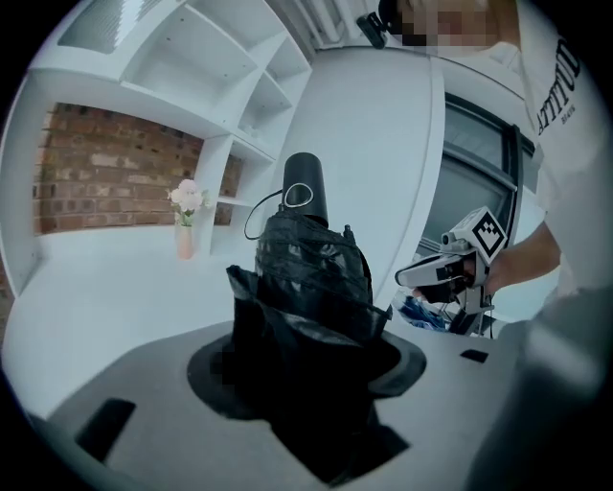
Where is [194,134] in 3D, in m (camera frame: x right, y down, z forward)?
(-0.488, -0.489, 0.449)

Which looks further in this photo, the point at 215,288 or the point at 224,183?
the point at 224,183

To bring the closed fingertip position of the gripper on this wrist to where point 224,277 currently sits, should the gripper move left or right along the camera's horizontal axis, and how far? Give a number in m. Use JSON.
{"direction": "left", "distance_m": 0.304}

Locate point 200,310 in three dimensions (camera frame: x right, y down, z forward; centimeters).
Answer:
(-27.4, 16.9, 31.1)

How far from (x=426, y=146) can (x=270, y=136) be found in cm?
94.5

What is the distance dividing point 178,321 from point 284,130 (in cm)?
89.1

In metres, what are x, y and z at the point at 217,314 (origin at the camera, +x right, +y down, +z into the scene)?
(-0.230, 0.180, 0.326)

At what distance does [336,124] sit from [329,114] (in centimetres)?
11.5

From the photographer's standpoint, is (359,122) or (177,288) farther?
(359,122)

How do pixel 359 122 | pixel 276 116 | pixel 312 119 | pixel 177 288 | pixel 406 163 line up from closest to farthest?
pixel 177 288, pixel 276 116, pixel 406 163, pixel 359 122, pixel 312 119

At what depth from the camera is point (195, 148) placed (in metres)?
0.545

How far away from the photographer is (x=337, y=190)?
2.976ft

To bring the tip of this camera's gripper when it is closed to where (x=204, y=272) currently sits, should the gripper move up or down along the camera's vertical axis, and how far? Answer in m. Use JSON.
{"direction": "down", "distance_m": 0.045}

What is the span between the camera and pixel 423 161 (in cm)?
66.4

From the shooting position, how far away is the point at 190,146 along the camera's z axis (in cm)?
51.6

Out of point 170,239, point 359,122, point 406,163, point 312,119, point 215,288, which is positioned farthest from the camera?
point 312,119

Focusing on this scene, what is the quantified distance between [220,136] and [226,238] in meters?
0.546

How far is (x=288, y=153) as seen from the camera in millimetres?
1020

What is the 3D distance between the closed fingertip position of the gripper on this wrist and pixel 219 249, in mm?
696

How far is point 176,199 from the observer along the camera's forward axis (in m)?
0.357

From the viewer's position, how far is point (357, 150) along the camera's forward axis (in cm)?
82.2

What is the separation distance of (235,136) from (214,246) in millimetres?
507

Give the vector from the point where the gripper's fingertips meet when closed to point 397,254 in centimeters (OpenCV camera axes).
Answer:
(54.6, 0.0, 67.4)

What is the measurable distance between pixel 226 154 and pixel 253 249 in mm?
495

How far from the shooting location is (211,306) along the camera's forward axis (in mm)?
339

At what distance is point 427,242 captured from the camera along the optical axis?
95.3 centimetres

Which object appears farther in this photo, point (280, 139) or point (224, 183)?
point (224, 183)
